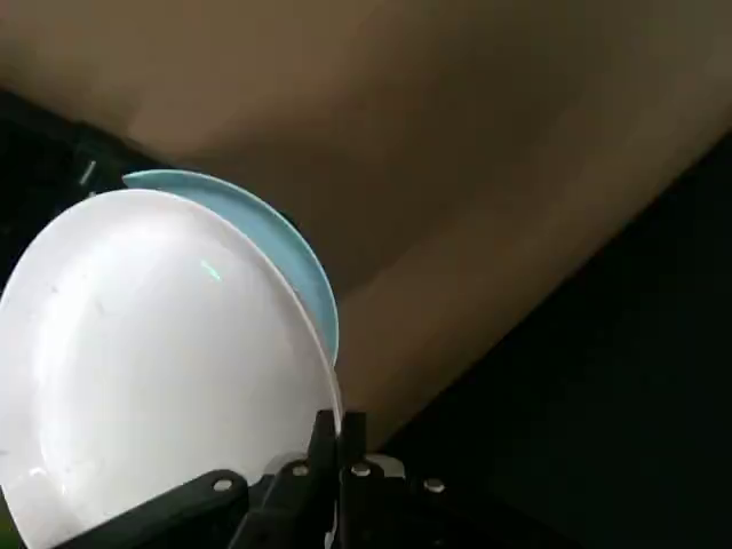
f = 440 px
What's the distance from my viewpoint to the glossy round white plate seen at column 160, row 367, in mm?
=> 176 mm.
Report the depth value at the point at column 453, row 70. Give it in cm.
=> 32.3 cm.
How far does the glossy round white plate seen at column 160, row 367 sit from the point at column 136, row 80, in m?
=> 0.161 m.
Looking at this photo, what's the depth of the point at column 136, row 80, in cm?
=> 23.8 cm.
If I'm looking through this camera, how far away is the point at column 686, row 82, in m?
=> 0.462 m.
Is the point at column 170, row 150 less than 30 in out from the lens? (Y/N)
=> Y.
